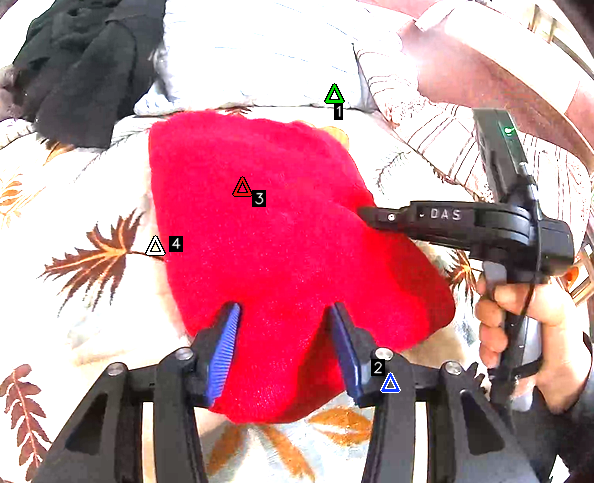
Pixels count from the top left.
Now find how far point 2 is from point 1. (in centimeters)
51.2 cm

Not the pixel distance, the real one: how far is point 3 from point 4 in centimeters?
8.9 cm

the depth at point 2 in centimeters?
6.1 cm

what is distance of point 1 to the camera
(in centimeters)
43.1 cm

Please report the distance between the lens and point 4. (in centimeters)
17.2 cm

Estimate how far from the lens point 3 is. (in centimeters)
15.5 cm

